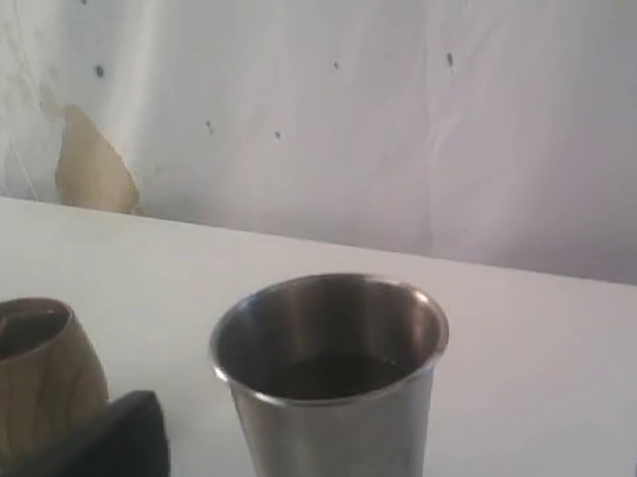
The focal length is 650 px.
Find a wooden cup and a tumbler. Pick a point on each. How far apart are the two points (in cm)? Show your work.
Wooden cup: at (33, 375), depth ≈ 33.5 cm
Tumbler: at (331, 435), depth ≈ 21.6 cm
Difference across the image ≈ 16.5 cm
Depth difference = 33.5 - 21.6 = 11.9 cm
Distance = √(difference across the image² + depth difference²) = √(16.5² + 11.9²) = 20.3 cm
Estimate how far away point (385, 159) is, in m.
0.632
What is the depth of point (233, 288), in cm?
55.4
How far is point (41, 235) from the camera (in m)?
0.684
